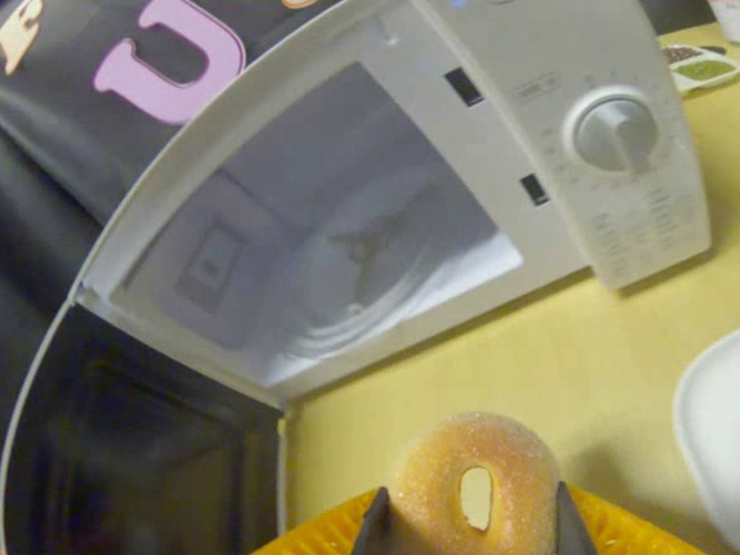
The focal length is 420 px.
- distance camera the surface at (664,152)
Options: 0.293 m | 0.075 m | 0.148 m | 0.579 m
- 0.148 m
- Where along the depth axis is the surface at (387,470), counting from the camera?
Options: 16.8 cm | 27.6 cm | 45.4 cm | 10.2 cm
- 27.6 cm
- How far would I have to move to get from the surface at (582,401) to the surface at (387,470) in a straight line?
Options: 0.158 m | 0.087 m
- 0.158 m
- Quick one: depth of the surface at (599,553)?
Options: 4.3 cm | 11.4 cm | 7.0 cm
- 7.0 cm
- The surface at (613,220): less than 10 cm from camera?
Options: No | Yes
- No
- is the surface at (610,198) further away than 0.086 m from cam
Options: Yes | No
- Yes
